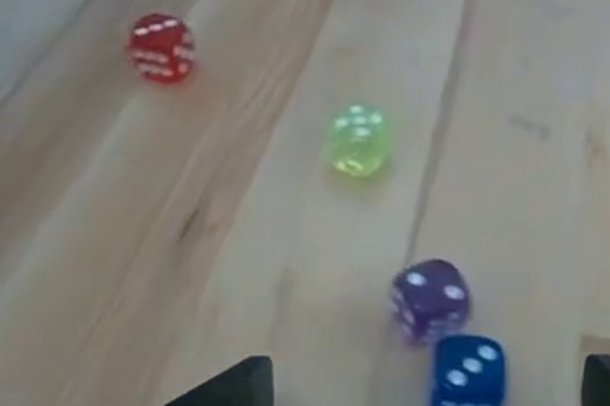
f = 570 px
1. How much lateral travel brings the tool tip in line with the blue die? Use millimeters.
Right by 6 millimeters.
